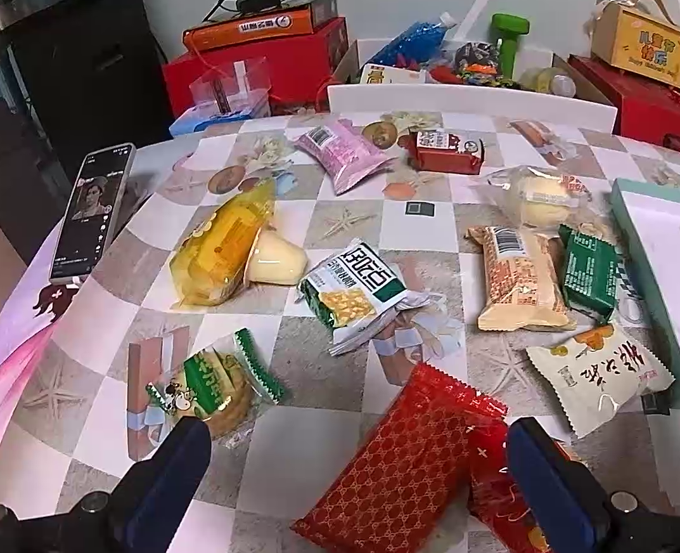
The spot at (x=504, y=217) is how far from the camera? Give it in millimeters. Around 310 millimeters
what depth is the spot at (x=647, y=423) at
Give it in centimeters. Around 17.1 centimeters
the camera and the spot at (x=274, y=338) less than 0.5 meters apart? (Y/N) Y
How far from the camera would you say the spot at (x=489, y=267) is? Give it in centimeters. Around 24.2 centimeters
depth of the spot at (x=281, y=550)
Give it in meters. Around 0.158 meters
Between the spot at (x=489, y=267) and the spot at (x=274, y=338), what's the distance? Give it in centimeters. Around 14.9 centimeters
